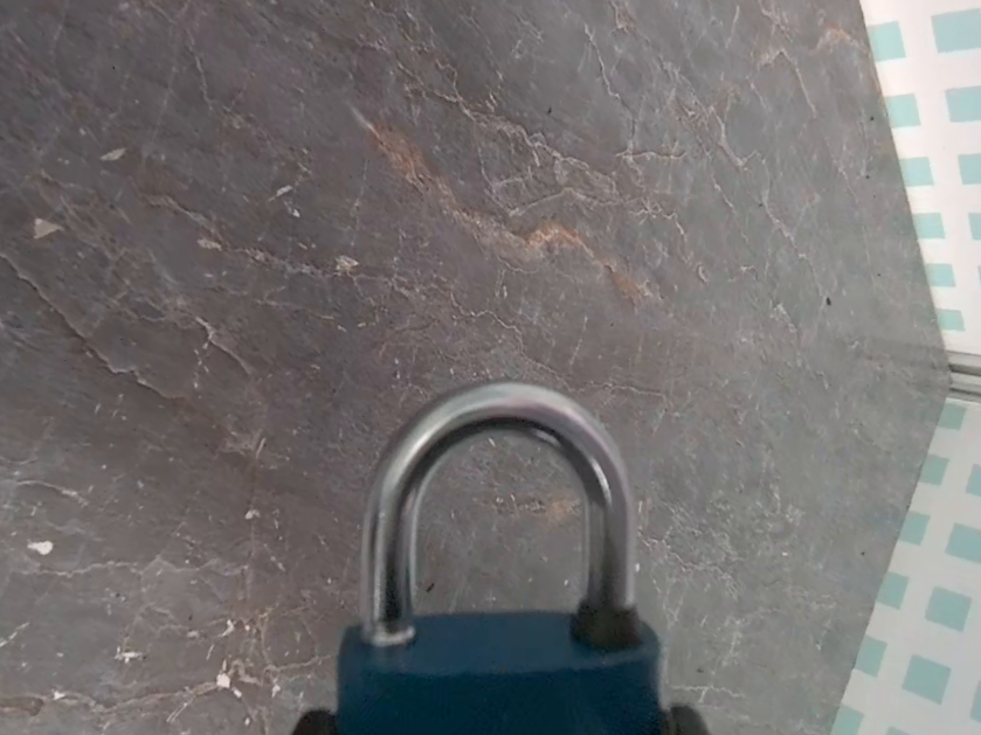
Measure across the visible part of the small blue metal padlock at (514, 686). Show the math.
True size ≈ 3.5 cm
Opposite edges: (338, 686), (658, 686)
Size in the image = 658 - 338 = 320 px
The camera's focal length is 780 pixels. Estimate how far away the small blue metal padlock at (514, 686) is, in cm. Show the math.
Depth = focal length * true size / size in the image = 780 * 3.5 / 320 = 8.5 cm
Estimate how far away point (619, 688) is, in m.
0.084
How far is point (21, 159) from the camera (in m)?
0.189
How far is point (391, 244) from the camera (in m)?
0.268
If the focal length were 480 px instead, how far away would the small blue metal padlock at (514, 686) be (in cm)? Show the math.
Depth = focal length * true size / size in the image = 480 * 3.5 / 320 = 5.2 cm
